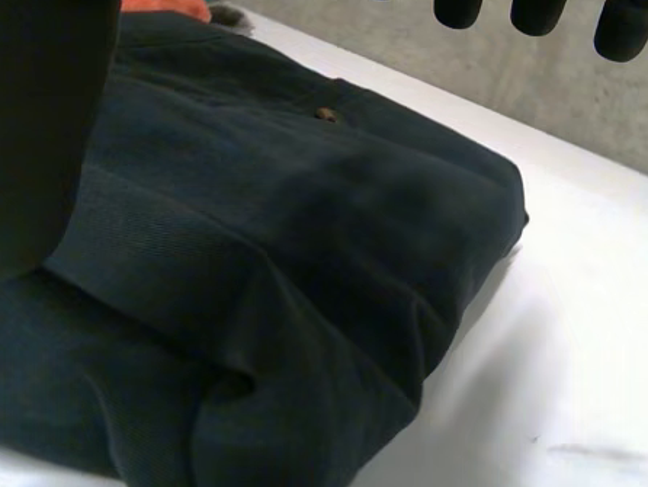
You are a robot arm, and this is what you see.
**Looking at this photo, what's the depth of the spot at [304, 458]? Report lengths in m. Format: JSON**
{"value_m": 0.133}

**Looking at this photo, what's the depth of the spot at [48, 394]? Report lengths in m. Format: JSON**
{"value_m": 0.160}

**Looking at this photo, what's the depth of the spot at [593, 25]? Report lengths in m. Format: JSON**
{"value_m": 0.616}

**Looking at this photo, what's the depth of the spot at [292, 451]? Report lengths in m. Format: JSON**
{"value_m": 0.132}

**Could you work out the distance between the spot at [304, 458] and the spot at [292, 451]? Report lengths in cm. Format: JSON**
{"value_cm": 0.3}

